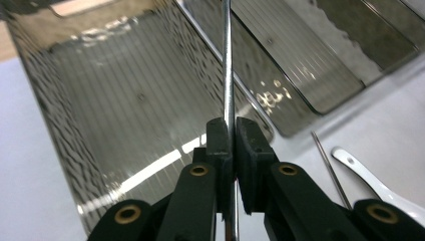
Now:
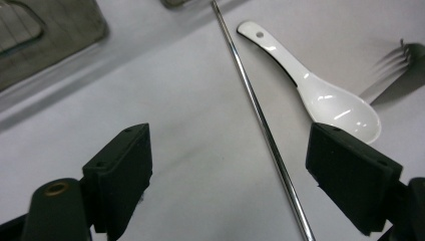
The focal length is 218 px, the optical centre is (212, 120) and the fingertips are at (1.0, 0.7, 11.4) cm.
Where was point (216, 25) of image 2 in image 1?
[316, 150]
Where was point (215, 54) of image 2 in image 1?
[318, 172]
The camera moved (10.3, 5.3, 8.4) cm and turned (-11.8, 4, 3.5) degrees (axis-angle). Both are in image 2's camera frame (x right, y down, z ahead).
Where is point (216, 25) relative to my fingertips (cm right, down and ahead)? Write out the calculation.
Match in image 1: (316, 150)
Lens distortion: small
Without the rotation = (316, 150) rotated by (11.8, -4, -3.5) degrees = (298, 99)
Disparity in x = 298 − 216 = 82 px
Pixels from centre = 298 − 212 = 86 px
Depth = (focal length × move right − pixels from centre × move ahead) ÷ disparity = (218 × 10.3 − 86 × 8.4) ÷ 82 = (2245.4 − 722.4) ÷ 82 = 1523 ÷ 82 = 18.6 cm
Right of the camera = (x − centre x) × depth ÷ focal length = (216 − 212) × 18.6 ÷ 218 = 0.3 cm
Down from the camera = (y − centre y) × depth ÷ focal length = (25 − 120) × 18.6 ÷ 218 = -8.1 cm
Offset = (right, down, depth) − fingertips = (0.3, -8.1, 18.6) − (1.0, 0.7, 11.4) = (-0.7, -8.8, 7.2) cm
Would the fingertips close on that exact spot? no
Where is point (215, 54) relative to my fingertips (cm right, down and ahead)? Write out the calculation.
Match in image 1: (318, 172)
Lens distortion: small
Without the rotation = (318, 172) rotated by (11.8, -4, -3.5) degrees = (299, 120)
Disparity in x = 299 − 215 = 84 px
Pixels from centre = 299 − 212 = 87 px
Depth = (focal length × move right − pixels from centre × move ahead) ÷ disparity = (218 × 10.3 − 87 × 8.4) ÷ 84 = (2245.4 − 730.8) ÷ 84 = 1514.6 ÷ 84 = 18.0 cm
Right of the camera = (x − centre x) × depth ÷ focal length = (215 − 212) × 18.0 ÷ 218 = 0.2 cm
Down from the camera = (y − centre y) × depth ÷ focal length = (54 − 120) × 18.0 ÷ 218 = -5.4 cm
Offset = (right, down, depth) − fingertips = (0.2, -5.4, 18.0) − (1.0, 0.7, 11.4) = (-0.8, -6.1, 6.6) cm
Would the fingertips close on that exact spot? no
